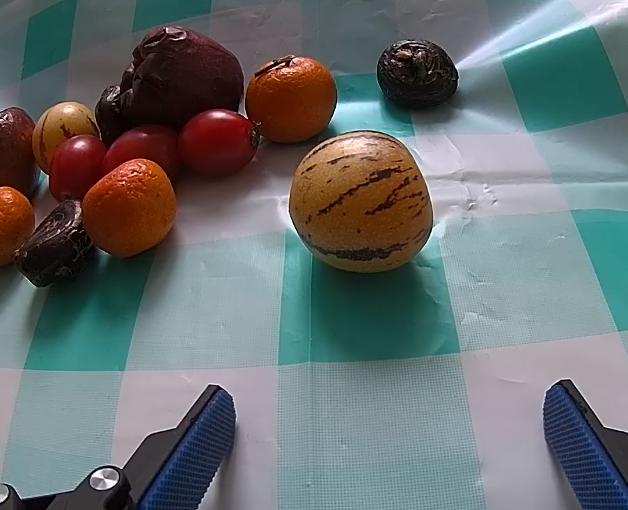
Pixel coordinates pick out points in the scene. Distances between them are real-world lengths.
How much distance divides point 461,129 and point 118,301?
17.1 centimetres

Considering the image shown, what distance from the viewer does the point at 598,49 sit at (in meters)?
0.169

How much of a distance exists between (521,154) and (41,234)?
21.7 centimetres

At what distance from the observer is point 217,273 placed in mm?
158

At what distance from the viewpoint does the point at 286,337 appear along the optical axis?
13.6cm

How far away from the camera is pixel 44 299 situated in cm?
16.6

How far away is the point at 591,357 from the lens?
0.365ft

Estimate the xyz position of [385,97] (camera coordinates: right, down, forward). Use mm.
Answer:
(36, -85, 216)

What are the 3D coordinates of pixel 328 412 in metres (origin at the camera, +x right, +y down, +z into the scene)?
(0.003, 0.045, 0.117)

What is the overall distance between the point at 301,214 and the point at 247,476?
0.255ft

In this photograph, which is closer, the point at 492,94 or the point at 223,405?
the point at 223,405

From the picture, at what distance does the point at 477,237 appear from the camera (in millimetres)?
149

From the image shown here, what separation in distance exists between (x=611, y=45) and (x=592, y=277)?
0.137 metres

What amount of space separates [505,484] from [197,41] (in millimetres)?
216

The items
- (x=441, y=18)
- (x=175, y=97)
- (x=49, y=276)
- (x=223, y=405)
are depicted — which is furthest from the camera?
(x=441, y=18)

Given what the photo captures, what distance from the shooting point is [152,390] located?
131 mm

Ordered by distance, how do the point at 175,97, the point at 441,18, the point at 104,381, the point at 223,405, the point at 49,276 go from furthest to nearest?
1. the point at 441,18
2. the point at 175,97
3. the point at 49,276
4. the point at 104,381
5. the point at 223,405

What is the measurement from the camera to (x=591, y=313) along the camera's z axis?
0.121 metres

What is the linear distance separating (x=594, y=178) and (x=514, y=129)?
47mm

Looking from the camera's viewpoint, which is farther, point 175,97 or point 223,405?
point 175,97

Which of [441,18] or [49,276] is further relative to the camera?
[441,18]

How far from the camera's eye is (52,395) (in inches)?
5.29

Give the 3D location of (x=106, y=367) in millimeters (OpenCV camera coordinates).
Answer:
(-77, 39, 139)
